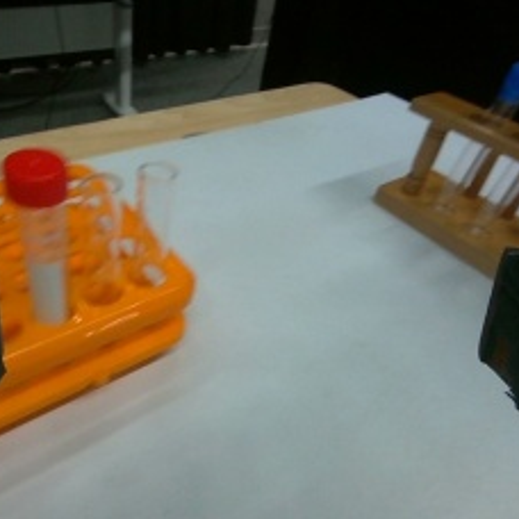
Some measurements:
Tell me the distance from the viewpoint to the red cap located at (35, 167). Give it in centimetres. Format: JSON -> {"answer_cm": 15.3}
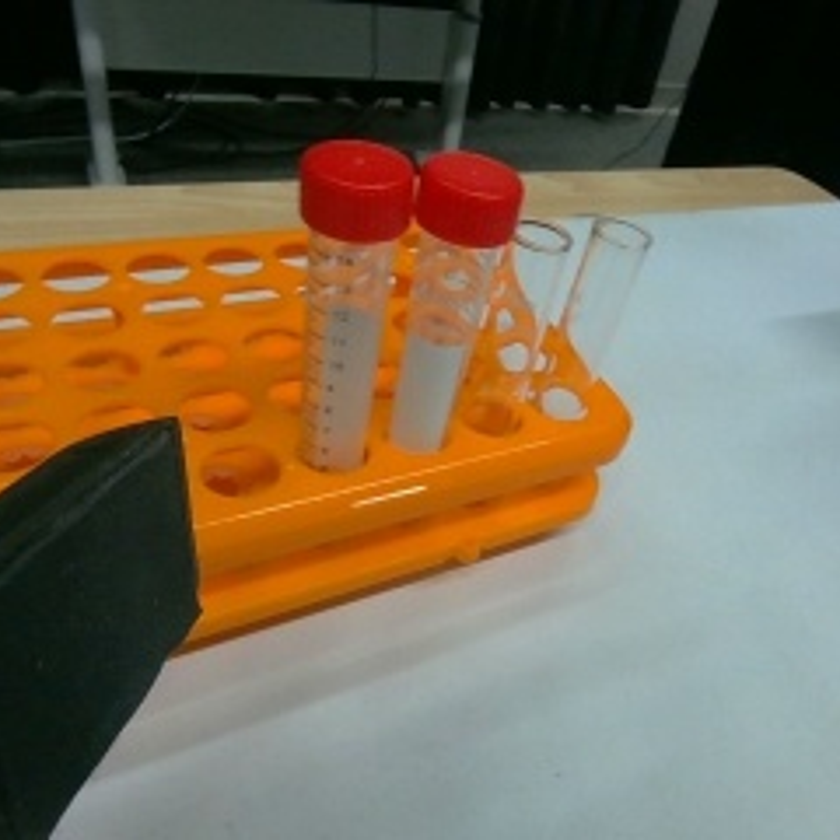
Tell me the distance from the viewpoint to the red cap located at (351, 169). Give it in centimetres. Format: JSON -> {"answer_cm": 13.4}
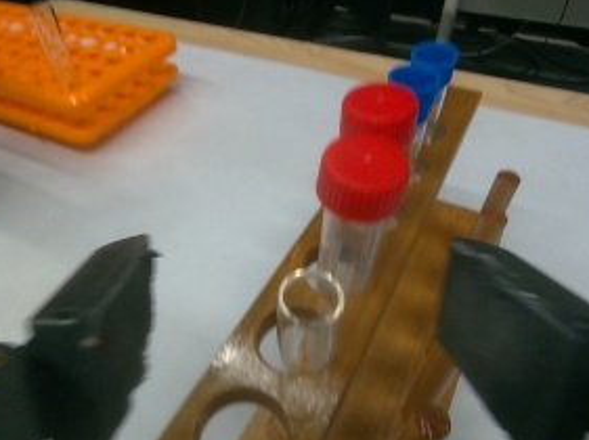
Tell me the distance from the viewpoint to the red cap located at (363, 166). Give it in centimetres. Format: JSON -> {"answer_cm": 10.4}
